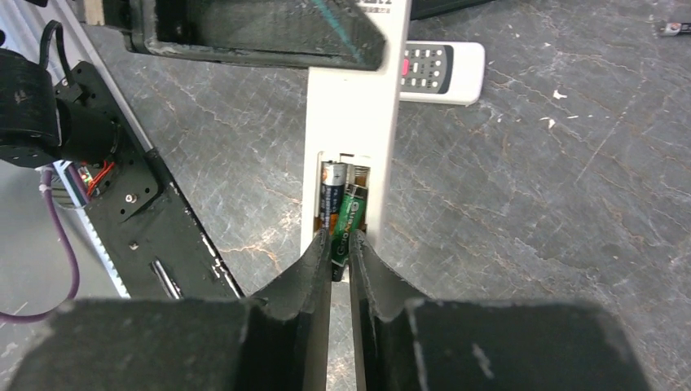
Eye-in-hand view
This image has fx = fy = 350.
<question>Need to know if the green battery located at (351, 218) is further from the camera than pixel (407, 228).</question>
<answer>No.</answer>
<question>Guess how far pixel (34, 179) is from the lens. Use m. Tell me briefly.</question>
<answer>Pixel (34, 179) is at a depth of 0.439 m.</answer>
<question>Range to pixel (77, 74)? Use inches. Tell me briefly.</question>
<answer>From the viewpoint of this photo, pixel (77, 74) is 16.6 in away.</answer>
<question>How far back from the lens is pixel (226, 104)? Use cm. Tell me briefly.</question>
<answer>The distance from the camera to pixel (226, 104) is 38.0 cm.</answer>
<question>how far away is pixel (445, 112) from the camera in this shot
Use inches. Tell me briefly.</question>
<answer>The camera is separated from pixel (445, 112) by 12.8 in.</answer>
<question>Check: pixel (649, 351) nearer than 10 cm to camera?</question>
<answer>No.</answer>
